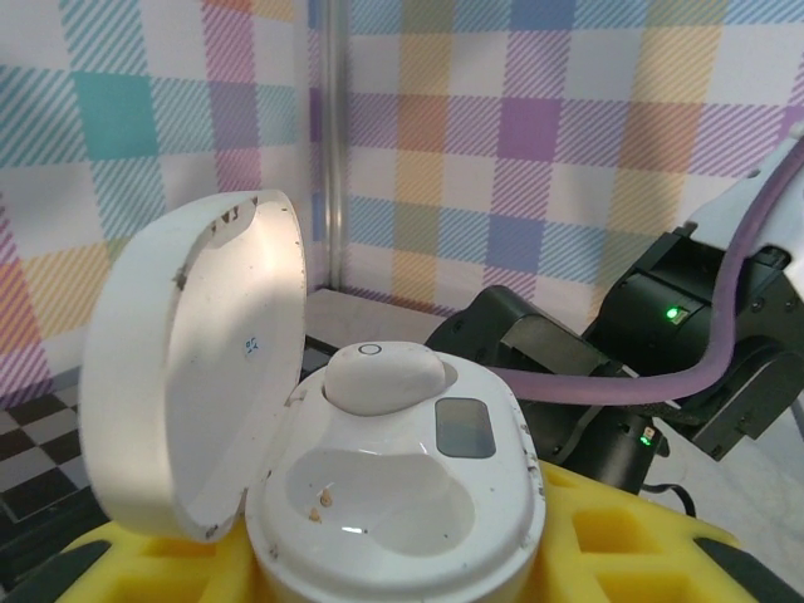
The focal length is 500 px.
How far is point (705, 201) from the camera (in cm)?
65.5
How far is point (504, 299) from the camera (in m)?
0.202
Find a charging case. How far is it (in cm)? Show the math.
Location: (411, 503)
Endpoints: (96, 309), (543, 521)
Size in the image = √((543 − 96)² + (521 − 309)²) = 495 px
Physical size ≈ 5.4 cm
Depth = focal length × physical size ÷ size in the image = 500 × 5.4 ÷ 495 = 5.5 cm
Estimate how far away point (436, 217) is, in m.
0.846
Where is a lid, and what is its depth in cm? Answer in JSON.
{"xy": [194, 351], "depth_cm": 6.4}
